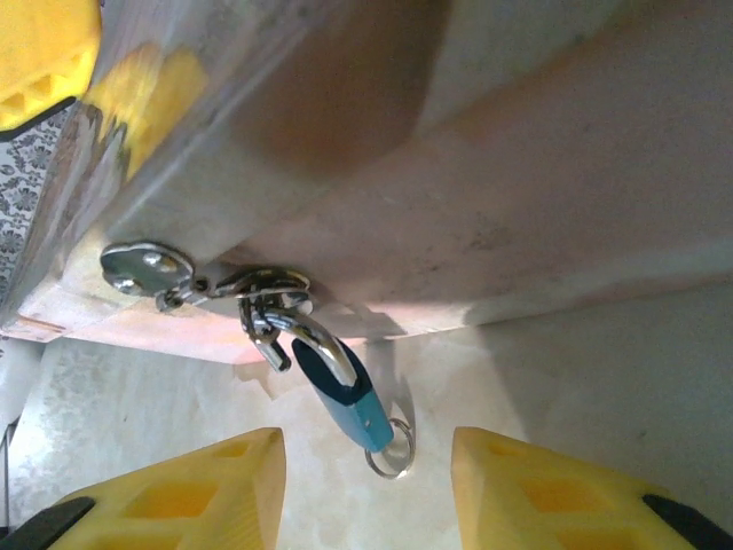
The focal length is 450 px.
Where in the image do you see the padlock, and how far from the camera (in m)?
(344, 390), 0.098 m

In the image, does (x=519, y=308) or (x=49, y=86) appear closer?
(x=519, y=308)

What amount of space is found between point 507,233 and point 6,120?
0.172 meters

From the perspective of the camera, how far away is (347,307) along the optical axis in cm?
10.4

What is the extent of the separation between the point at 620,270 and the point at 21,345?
2.473ft

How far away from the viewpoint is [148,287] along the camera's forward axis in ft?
0.245

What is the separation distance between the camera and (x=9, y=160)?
580mm

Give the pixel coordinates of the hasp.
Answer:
(234, 288)

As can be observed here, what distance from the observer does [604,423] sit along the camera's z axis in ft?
0.285

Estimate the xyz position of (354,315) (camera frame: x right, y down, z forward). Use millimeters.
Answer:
(-3, 9, 110)

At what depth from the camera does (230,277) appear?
82mm

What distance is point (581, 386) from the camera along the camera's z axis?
92 mm

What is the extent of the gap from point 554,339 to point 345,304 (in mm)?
47

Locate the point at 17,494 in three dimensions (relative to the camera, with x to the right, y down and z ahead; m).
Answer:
(-0.360, 0.221, 0.460)

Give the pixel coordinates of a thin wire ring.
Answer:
[389, 453]

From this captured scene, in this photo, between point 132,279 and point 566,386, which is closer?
point 132,279

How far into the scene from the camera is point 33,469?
43.7cm

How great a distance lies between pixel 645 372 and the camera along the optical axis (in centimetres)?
8.4

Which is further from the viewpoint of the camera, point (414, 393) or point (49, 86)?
point (49, 86)

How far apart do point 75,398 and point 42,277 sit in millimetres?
368
